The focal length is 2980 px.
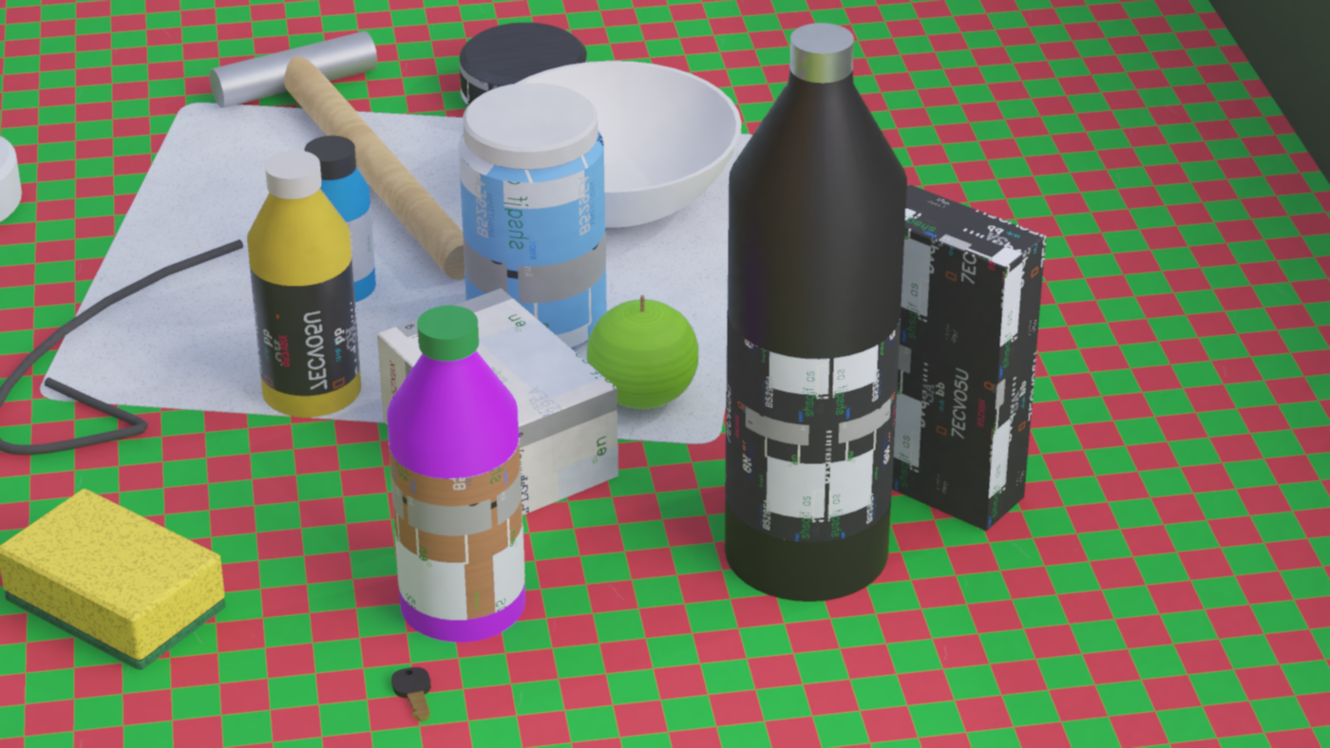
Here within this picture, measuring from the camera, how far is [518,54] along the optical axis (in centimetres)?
197.4

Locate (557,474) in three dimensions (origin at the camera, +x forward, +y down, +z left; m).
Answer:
(1.622, 0.055, 0.059)

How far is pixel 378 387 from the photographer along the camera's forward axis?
1.722 metres

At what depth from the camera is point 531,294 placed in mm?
1716

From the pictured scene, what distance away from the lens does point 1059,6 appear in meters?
2.102

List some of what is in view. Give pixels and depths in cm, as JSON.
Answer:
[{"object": "key", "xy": [413, 689], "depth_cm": 150.1}, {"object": "bottle", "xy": [813, 333], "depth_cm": 146.5}]

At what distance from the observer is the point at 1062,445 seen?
167.5cm

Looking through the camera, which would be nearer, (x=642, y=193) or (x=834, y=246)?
(x=834, y=246)

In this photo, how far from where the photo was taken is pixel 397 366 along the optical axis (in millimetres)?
1651

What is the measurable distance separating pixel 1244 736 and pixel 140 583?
0.561 metres

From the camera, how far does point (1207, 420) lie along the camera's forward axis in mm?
1694

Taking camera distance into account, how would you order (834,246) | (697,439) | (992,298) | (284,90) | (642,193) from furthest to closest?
(284,90) → (642,193) → (697,439) → (992,298) → (834,246)

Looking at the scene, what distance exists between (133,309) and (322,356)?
0.172 meters

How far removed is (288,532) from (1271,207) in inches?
26.51

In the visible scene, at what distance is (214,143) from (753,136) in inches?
23.62

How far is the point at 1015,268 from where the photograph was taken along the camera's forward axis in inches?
59.86

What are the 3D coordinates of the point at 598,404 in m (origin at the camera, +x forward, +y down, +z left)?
(1.614, 0.017, 0.036)
